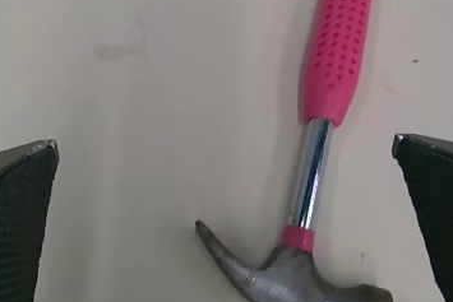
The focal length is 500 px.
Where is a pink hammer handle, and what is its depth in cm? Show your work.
Position in the image: (341, 27)
Endpoints: (316, 14), (366, 24)
Size in the image = sqrt((366 - 316)^2 + (24 - 14)^2) = 51 px
Physical size ≈ 2.2 cm
Distance from the camera = focal length * physical size / size in the image = 500 * 2.2 / 51 = 21.6 cm
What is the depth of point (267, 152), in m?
0.214
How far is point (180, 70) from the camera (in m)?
0.231
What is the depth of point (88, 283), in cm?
19.6
